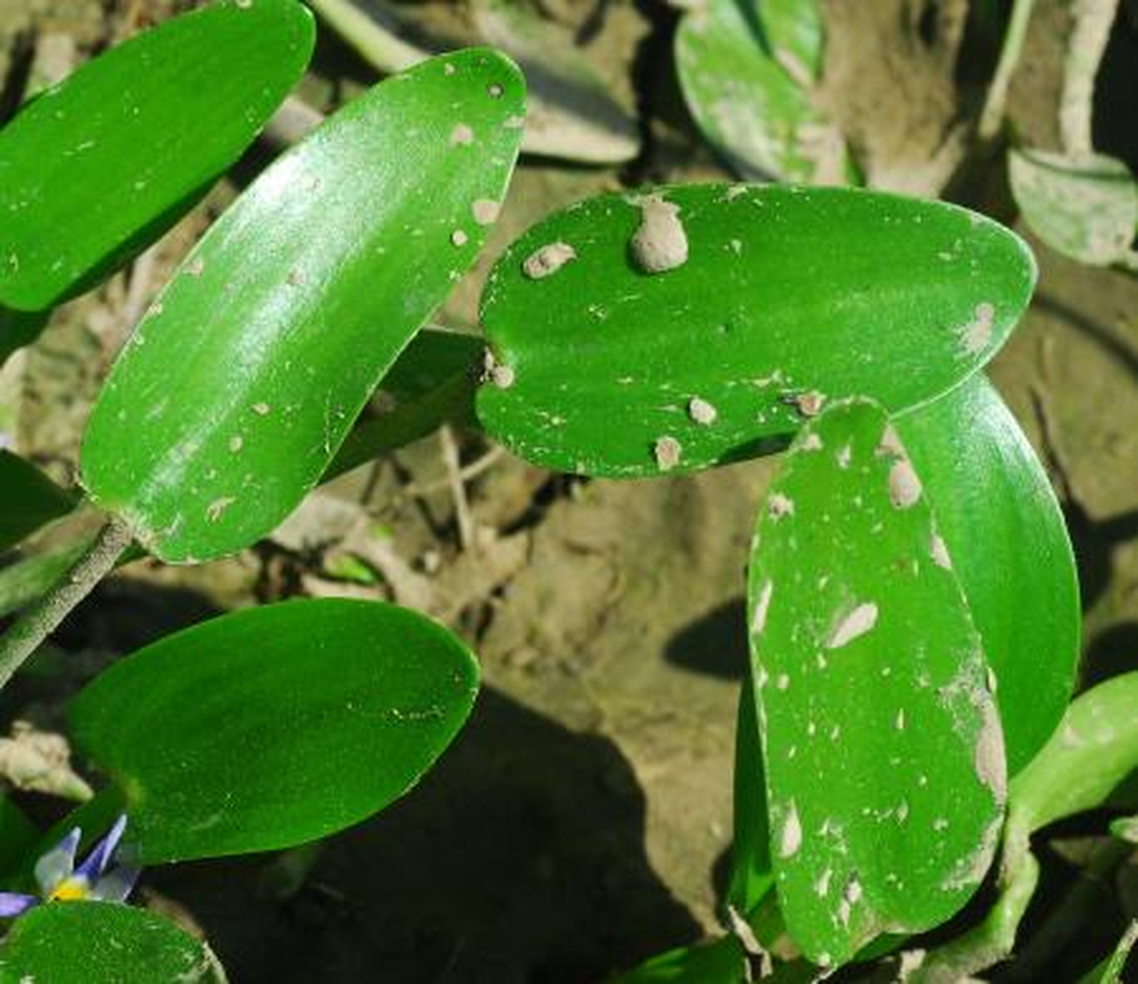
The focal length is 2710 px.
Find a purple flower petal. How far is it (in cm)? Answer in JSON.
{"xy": [56, 863], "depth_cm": 22.0}
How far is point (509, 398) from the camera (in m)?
0.214
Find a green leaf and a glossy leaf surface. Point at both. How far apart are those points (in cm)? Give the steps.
Green leaf: at (866, 694), depth ≈ 20.0 cm
Glossy leaf surface: at (737, 322), depth ≈ 21.0 cm
Difference across the image ≈ 2.9 cm
Depth difference = 21.0 − 20.0 = 1.0 cm
Distance = √(difference across the image² + depth difference²) = √(2.9² + 1.0²) = 3.1 cm
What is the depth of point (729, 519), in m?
0.284
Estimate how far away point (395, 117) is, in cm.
21.4
